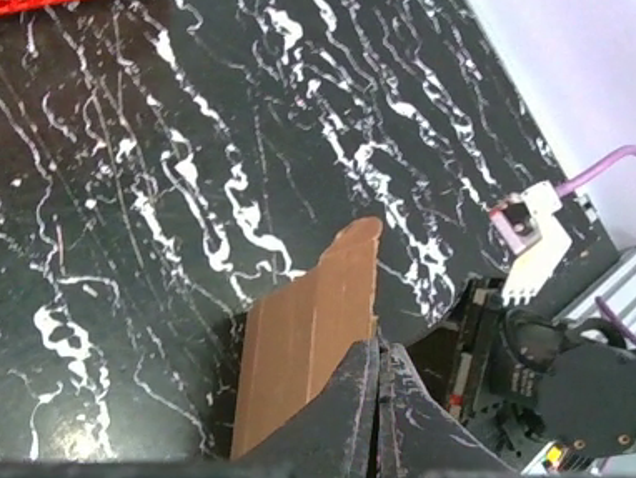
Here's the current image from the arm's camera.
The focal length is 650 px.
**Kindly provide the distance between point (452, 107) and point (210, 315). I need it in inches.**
14.2

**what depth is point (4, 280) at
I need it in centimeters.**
44.7

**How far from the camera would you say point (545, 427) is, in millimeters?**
316

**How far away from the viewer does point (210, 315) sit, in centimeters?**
50.3

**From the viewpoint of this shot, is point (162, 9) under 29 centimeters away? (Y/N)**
N.

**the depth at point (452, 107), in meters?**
0.698

